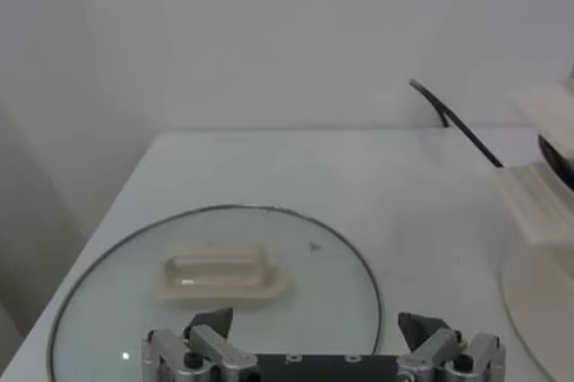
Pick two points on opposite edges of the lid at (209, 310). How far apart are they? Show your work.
Physical size ≈ 27.5 cm
Edges: (50, 379), (355, 248)
Apparent size = √((355 - 50)² + (379 - 248)²) = 332 px
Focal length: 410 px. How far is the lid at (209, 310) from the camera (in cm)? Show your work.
Distance = focal length · physical size / apparent size = 410 · 27.5 / 332 = 34.0 cm
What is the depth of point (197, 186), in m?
0.51
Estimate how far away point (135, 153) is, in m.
0.65
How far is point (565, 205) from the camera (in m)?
0.24
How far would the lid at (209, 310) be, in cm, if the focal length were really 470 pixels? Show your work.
Distance = focal length · physical size / apparent size = 470 · 27.5 / 332 = 38.9 cm
